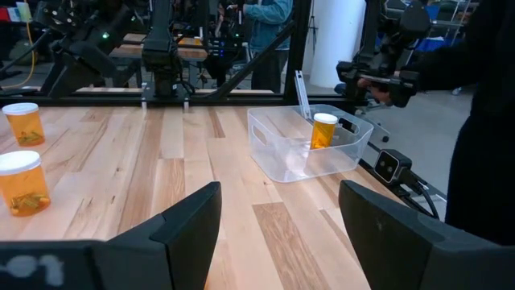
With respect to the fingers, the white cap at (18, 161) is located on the left.
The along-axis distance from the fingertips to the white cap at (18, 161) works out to 0.174 m.
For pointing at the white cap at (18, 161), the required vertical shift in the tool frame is down.
